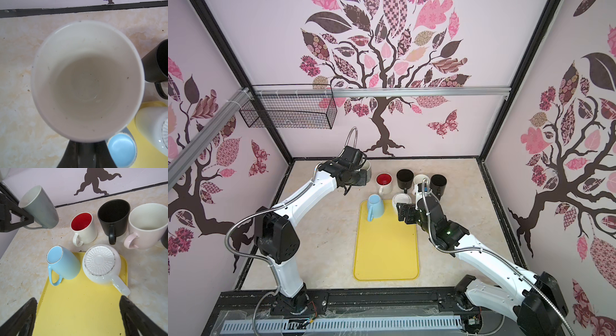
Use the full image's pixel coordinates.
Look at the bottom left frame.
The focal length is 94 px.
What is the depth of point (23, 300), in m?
0.370
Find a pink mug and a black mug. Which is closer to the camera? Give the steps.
Pink mug: pixel (149, 226), depth ≈ 27.3 cm
Black mug: pixel (114, 216), depth ≈ 31.9 cm
Depths: 27.3 < 31.9
Answer: pink mug
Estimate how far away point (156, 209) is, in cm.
22.7
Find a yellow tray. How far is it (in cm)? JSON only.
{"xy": [77, 320], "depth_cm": 26.0}
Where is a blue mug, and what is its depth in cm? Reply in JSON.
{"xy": [63, 263], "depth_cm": 26.5}
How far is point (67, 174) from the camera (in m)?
0.486
